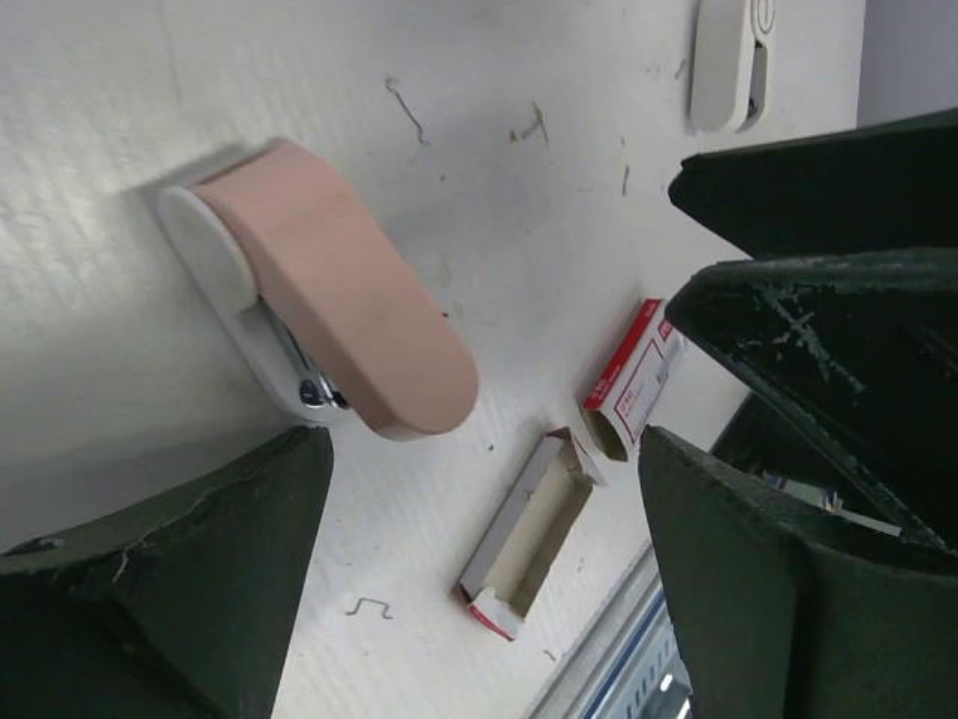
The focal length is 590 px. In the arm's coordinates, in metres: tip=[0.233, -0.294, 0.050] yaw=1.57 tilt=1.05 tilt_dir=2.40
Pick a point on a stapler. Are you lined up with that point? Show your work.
Stapler: at (334, 322)
Going straight down, the gripper lands at: (390, 413)
Gap right in the picture ≈ -0.047 m
Gap up in the picture ≈ 0.034 m
Picture right, in the arm's axes = (cos(yaw), sin(yaw)) = (cos(1.57), sin(1.57)) = (0.001, 1.000)
Picture up, in the arm's axes = (-sin(yaw), cos(yaw)) = (-1.000, 0.001)
Move = gap right × picture right + gap up × picture up = -0.047 × (0.001, 1.000) + 0.034 × (-1.000, 0.001) = (-0.034, -0.047) m
Goal = tip + move = (0.233, -0.294) + (-0.034, -0.047) = (0.199, -0.341) m
Length of the move = √((-0.034)² + (-0.047)²) = 0.058 m
Lined up (within 0.02 m)? 0.058 ≥ 0.02, so no
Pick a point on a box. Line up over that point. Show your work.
Box: at (620, 403)
Going straight down, the gripper lands at: (390, 413)
Gap right in the picture ≈ 0.114 m
Gap up in the picture ≈ -0.016 m
Picture right, in the arm's axes = (cos(yaw), sin(yaw)) = (cos(1.57), sin(1.57)) = (0.001, 1.000)
Picture up, in the arm's axes = (-sin(yaw), cos(yaw)) = (-1.000, 0.001)
Move = gap right × picture right + gap up × picture up = 0.114 × (0.001, 1.000) + (-0.016) × (-1.000, 0.001) = (0.016, 0.114) m
Goal = tip + move = (0.233, -0.294) + (0.016, 0.114) = (0.249, -0.180) m
Length of the move = √(0.016² + 0.114²) = 0.115 m
Lined up before moving (within 0.02 m)? 0.115 ≥ 0.02, so no
